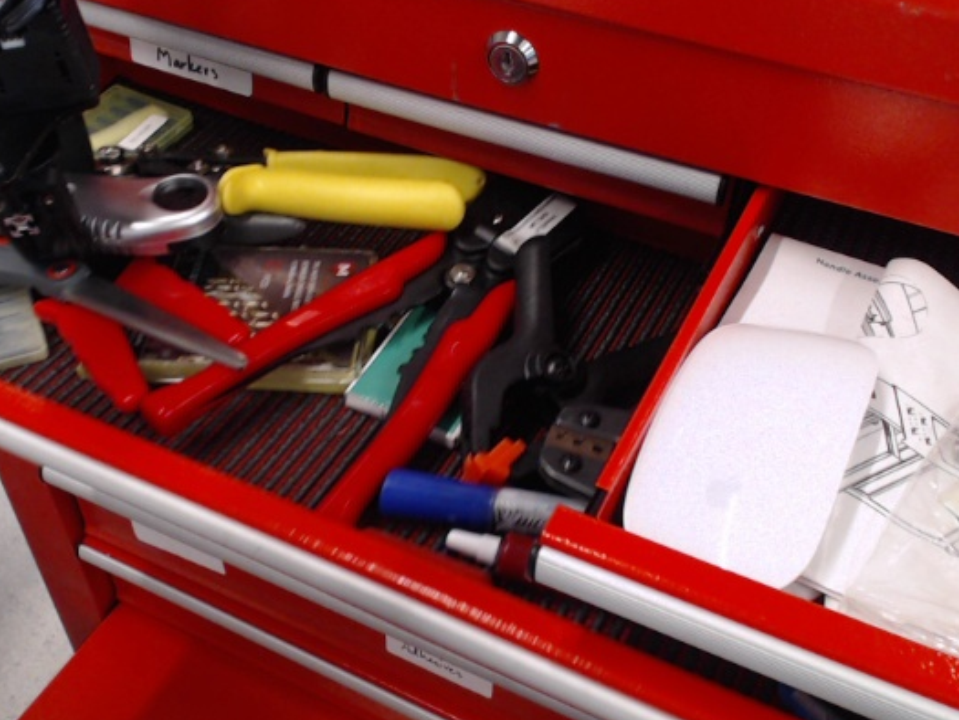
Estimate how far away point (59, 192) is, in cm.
42.5
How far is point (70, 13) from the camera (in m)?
0.404
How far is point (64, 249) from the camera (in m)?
0.455
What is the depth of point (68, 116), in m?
0.420
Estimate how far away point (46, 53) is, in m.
0.402
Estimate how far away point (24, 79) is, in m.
0.409
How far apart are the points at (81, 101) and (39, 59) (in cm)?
2.2
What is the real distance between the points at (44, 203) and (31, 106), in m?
0.036
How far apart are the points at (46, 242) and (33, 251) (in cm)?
0.8
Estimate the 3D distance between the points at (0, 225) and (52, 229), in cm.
2.2
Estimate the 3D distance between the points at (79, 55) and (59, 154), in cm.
8.9
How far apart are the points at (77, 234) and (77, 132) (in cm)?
6.1
